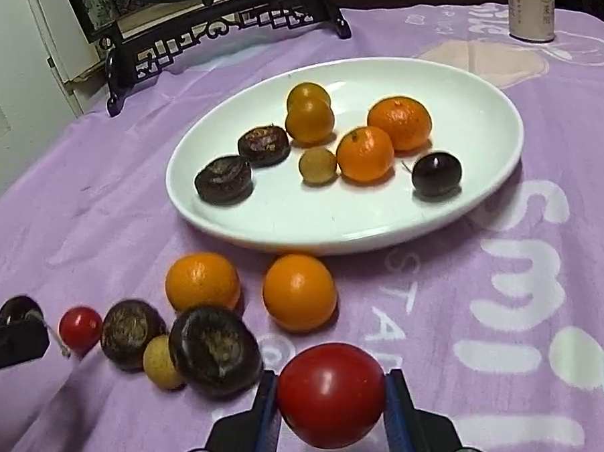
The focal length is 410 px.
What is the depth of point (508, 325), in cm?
18.2
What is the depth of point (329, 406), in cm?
10.4
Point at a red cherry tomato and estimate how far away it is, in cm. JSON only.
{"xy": [330, 396], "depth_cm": 10.5}
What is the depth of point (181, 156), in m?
0.292
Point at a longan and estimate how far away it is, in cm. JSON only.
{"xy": [160, 364], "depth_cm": 18.5}
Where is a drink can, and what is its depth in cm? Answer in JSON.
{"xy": [531, 8], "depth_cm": 40.0}
